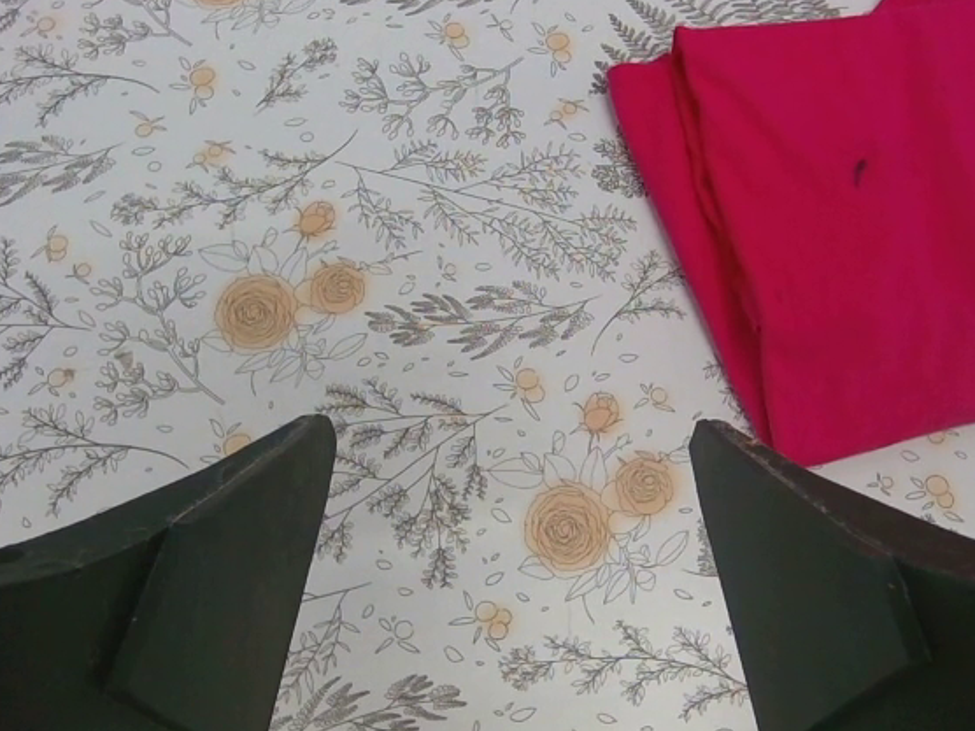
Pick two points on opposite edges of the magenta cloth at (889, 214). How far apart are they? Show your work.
Physical size: about 22.0 cm
Edges: (840, 19), (943, 429)
Apparent size = sqrt((943 - 840)^2 + (429 - 19)^2) = 423 px
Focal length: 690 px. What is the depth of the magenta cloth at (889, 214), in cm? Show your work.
Distance from the camera = focal length * physical size / apparent size = 690 * 22.0 / 423 = 35.9 cm
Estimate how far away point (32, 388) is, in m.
0.322
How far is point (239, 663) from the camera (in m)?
0.102
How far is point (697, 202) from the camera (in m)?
0.345
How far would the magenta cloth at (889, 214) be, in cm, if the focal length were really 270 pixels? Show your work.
Distance from the camera = focal length * physical size / apparent size = 270 * 22.0 / 423 = 14.0 cm
